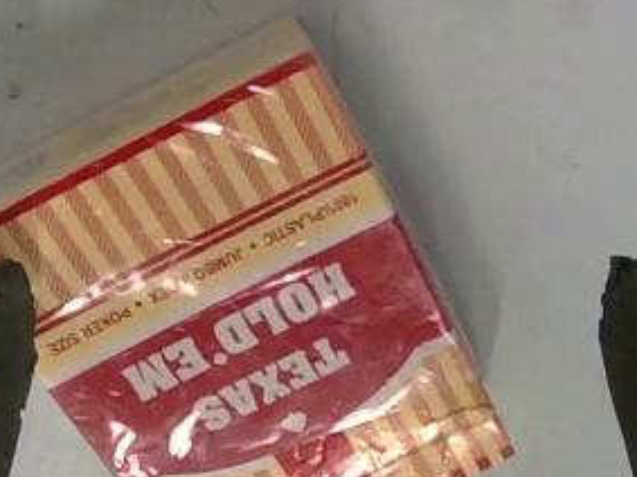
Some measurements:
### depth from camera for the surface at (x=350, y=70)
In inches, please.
It's roughly 6.5 in from the lens.

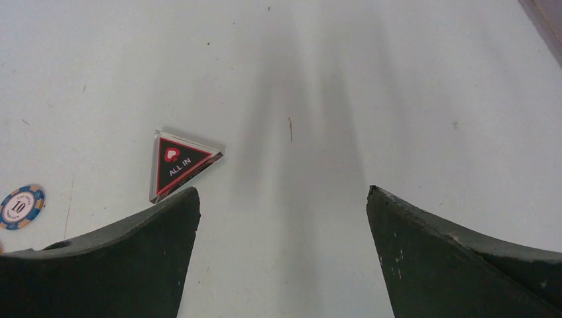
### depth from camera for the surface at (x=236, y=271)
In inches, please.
It's roughly 8.1 in from the lens.

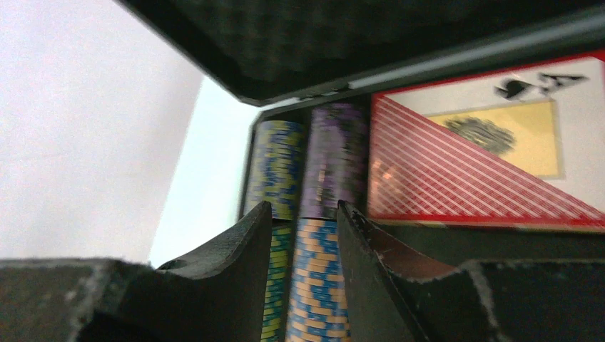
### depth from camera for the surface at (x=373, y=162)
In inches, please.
It's roughly 5.9 in from the lens.

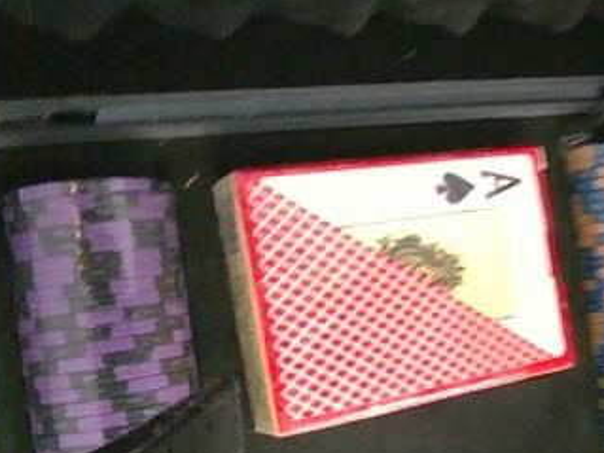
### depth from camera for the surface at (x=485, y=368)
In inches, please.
It's roughly 8.6 in from the lens.

